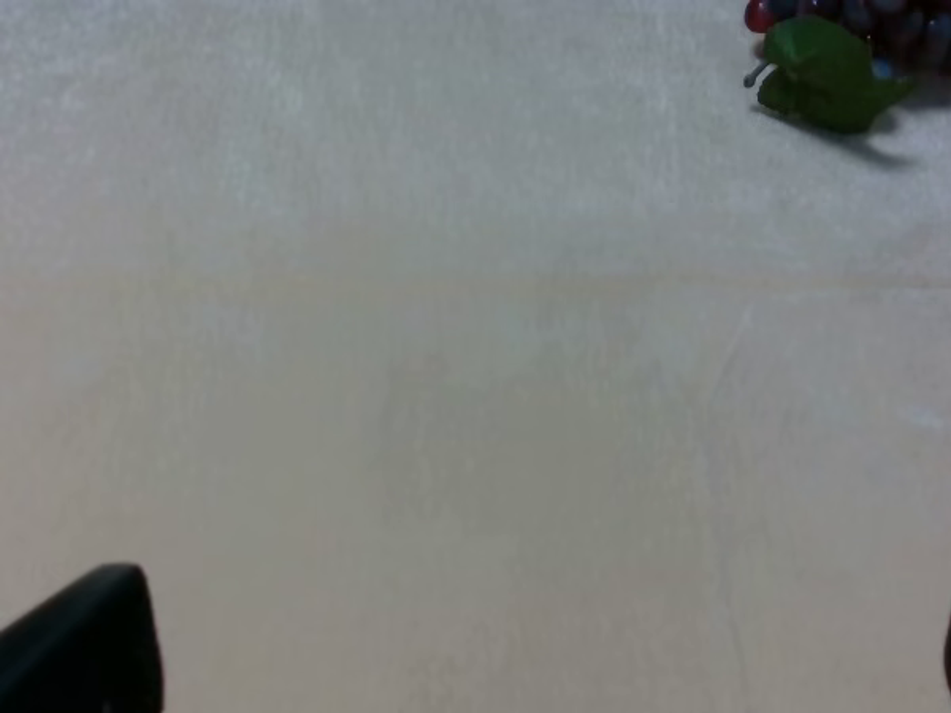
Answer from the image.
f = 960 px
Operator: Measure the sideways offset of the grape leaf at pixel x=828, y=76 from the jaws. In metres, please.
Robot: 0.14 metres to the right
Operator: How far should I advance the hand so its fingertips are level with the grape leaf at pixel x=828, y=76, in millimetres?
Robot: 353 millimetres
